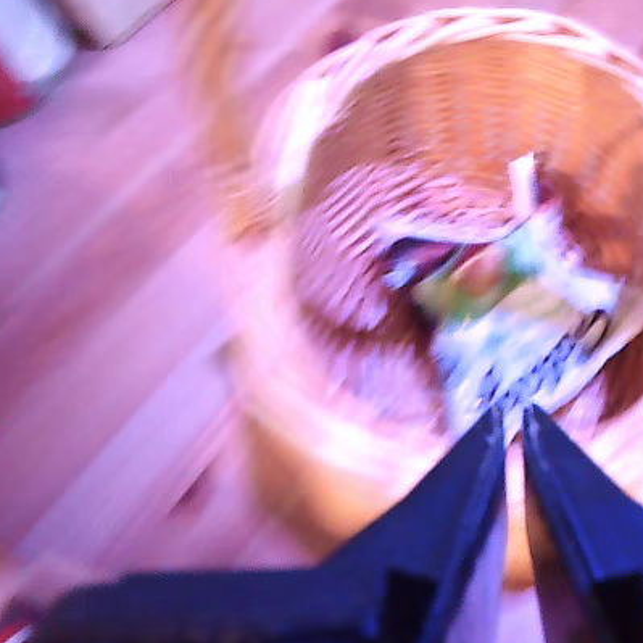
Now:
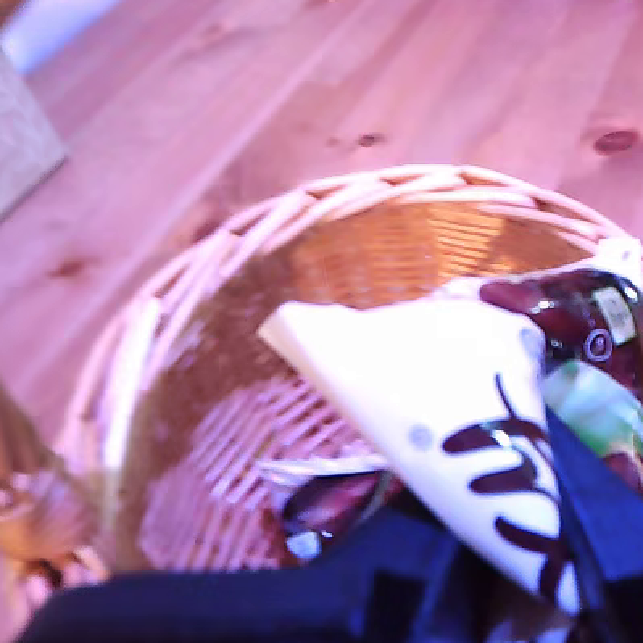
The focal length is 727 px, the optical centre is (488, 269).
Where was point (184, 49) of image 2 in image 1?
out of view
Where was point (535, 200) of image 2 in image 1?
[610, 55]
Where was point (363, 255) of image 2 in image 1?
[466, 78]
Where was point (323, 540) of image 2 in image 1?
[410, 277]
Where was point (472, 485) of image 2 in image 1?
moved
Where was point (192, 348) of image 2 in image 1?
[338, 122]
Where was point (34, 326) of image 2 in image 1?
[196, 93]
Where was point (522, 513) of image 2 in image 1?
moved
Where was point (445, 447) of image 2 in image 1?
moved
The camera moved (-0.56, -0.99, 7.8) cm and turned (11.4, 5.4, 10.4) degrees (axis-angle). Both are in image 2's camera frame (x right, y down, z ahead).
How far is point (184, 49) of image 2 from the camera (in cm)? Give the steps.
In image 1: out of view, so can't triangulate
Estimated depth ~ 51.1 cm
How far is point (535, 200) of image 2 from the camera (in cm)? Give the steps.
In image 1: (610, 55)
Lens distortion: small
Corrected for the turn = (610, 55) rotated by (-11.4, -5.4, -10.4) degrees = (511, 195)
Shift in x = 511 - 535 = -24 px
Pixels from centre = 511 - 488 = 23 px
Depth = (focal length * move right - pixels from centre * move ahead) / shift = (727 * (-0.56) - 23 * 7.8) / (-24) = (-407.12 - 179.4) / (-24) = -586.52 / (-24) = 24.4 cm
